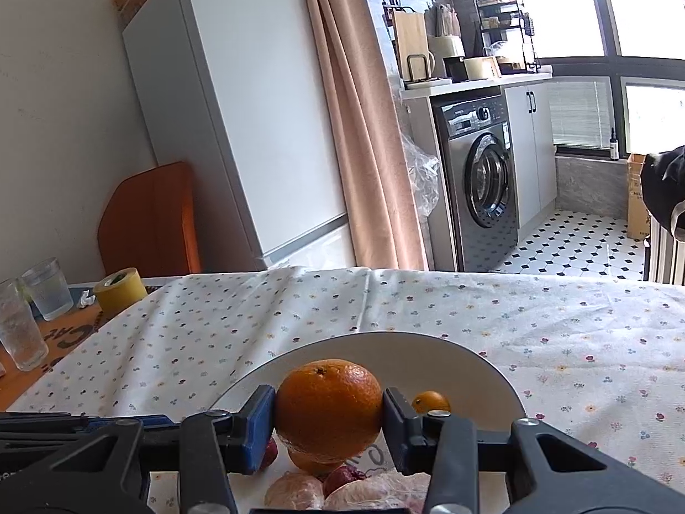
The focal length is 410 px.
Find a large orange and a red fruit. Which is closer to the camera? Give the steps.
Large orange: at (329, 403), depth ≈ 12.0 cm
Red fruit: at (344, 473), depth ≈ 21.5 cm
Depths: 12.0 < 21.5
Answer: large orange
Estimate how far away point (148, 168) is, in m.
1.316
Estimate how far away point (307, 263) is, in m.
1.177
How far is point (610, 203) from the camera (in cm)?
207.4
